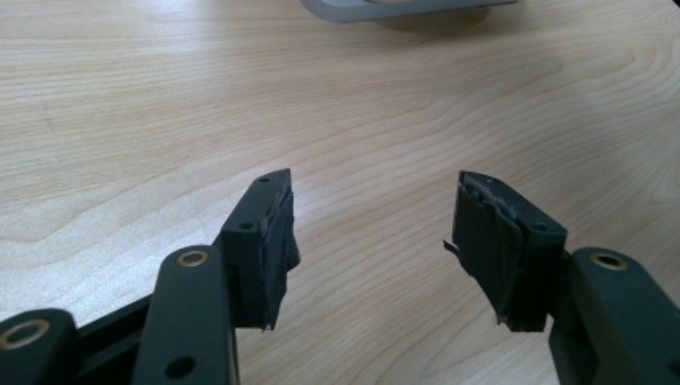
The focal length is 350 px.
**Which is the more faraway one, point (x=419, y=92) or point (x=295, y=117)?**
point (x=419, y=92)

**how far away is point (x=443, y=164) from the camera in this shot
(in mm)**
about 211 millimeters

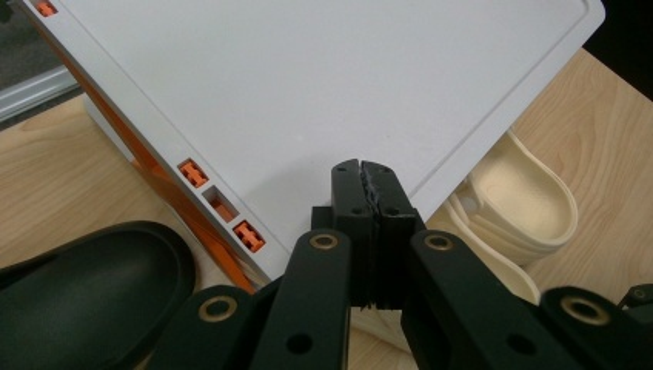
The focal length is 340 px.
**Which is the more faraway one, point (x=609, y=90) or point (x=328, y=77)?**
point (x=609, y=90)

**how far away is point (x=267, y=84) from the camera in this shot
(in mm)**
about 123 millimeters

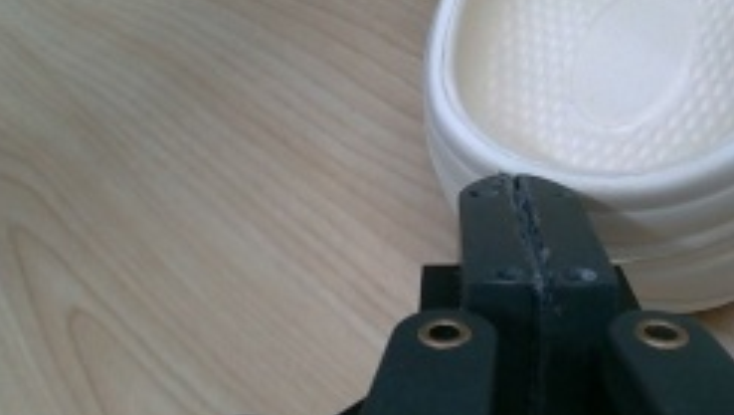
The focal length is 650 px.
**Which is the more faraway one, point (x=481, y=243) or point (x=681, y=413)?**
point (x=481, y=243)

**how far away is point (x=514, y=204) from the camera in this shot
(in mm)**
about 95 millimeters

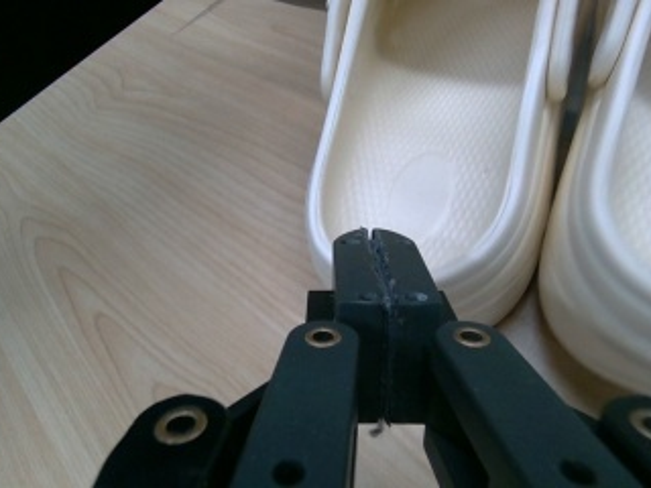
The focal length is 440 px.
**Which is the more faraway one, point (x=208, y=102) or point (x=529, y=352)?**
point (x=208, y=102)

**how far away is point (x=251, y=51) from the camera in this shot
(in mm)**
about 329 millimeters

